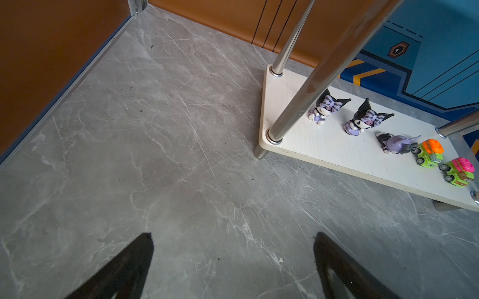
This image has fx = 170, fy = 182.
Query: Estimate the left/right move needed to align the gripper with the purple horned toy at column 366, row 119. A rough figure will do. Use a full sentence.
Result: The left/right displacement of the purple horned toy at column 366, row 119 relative to the tool tip is 0.23m right.
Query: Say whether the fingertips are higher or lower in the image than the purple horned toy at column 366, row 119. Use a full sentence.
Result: In the image, the fingertips appear lower than the purple horned toy at column 366, row 119.
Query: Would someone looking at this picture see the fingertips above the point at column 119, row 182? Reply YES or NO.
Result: NO.
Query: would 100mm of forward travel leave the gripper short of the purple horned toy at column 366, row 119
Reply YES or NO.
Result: YES
